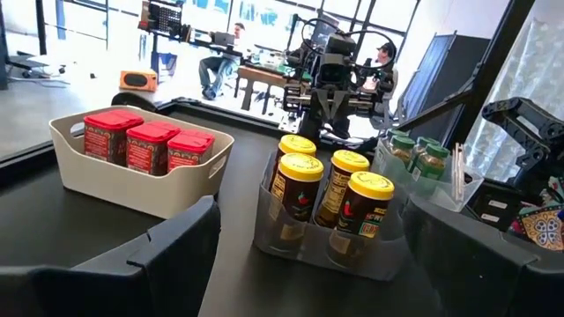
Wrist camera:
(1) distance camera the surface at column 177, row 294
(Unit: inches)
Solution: 2.8in.
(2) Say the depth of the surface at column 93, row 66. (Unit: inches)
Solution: 159.3in.
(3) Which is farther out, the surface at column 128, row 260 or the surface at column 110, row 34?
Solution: The surface at column 110, row 34.
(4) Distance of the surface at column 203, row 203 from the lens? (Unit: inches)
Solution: 3.8in.
